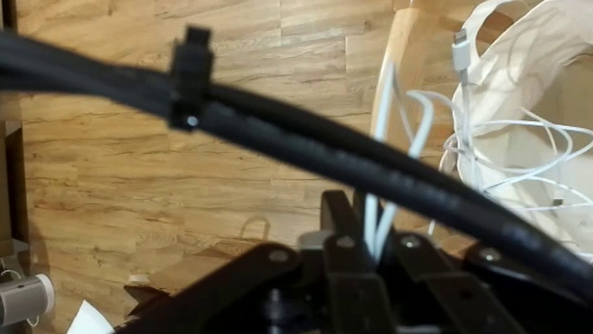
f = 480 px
**At what distance from the camera does the point at (263, 56) appear?
(1) 1.84 m (2) 1.02 m (3) 3.29 m**
1

**How far away does the white plug at (461, 55) sit from the point where this was shot?
(1) 0.30 m (2) 0.59 m**
2

**From where this photo was taken, how far away is the point at (4, 329)?
(1) 9.38 m (2) 3.10 m (3) 1.78 m (4) 5.39 m**
2

**I need to know: is the point at (225, 211) over 3 m from the camera?
(1) No (2) Yes**
1

